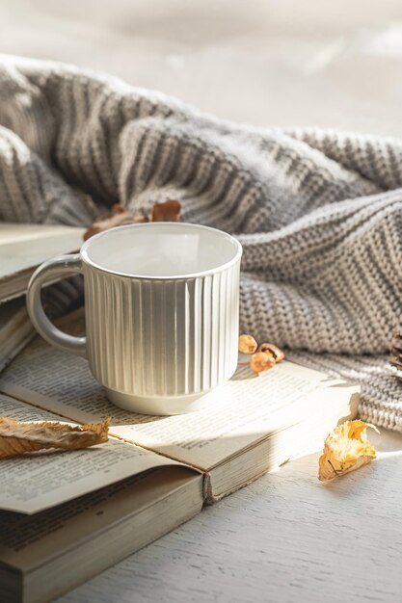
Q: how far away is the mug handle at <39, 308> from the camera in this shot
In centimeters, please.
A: 64.3cm
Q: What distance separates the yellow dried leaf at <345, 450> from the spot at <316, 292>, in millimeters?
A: 137mm
